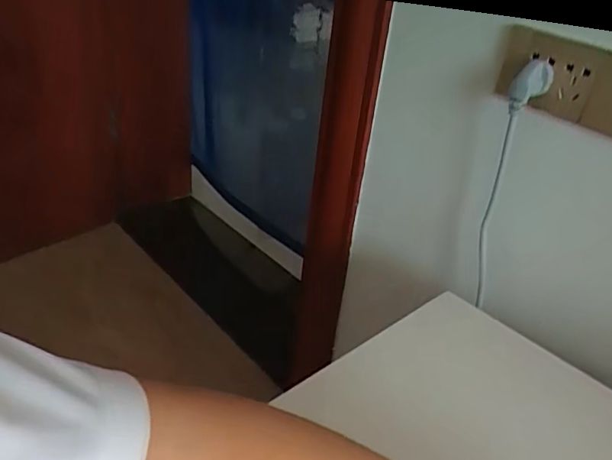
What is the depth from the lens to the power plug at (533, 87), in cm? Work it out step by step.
Edge pixels: (509, 101), (552, 66)
True size across the view ≈ 5.3 cm
Size in the image = √((552 - 509)² + (101 - 66)²) = 55 px
Focal length ≈ 550 px
Depth = focal length · true size / size in the image = 550 · 5.3 / 55 = 53.0 cm
